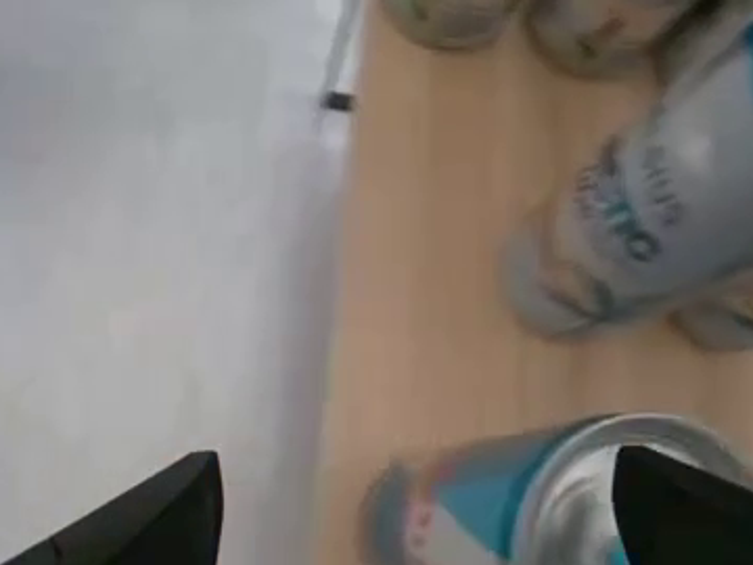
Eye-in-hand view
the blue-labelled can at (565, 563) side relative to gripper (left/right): right
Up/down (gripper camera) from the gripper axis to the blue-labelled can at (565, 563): down
